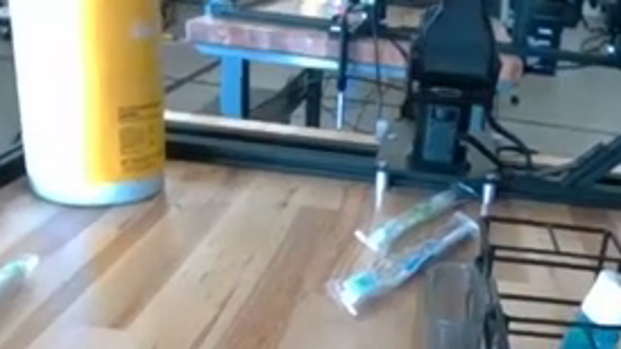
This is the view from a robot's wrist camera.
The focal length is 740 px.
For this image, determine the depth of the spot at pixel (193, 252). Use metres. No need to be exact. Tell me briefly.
0.62 m, roughly.
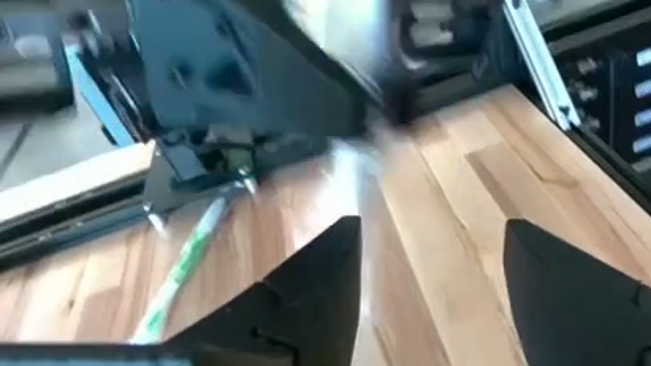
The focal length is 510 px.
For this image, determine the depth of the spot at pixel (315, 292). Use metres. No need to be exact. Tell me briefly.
0.07 m, roughly.
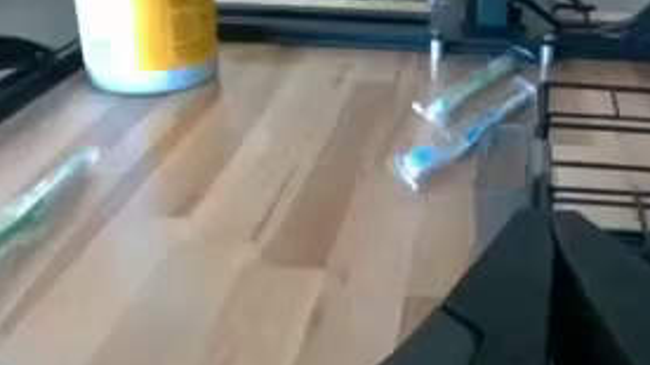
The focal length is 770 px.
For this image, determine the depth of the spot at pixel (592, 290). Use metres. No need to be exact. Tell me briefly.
0.08 m, roughly.
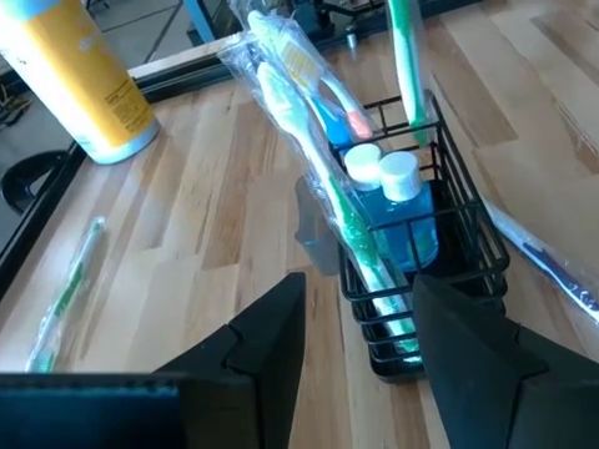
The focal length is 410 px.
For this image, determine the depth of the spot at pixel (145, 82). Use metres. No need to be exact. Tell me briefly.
0.76 m, roughly.
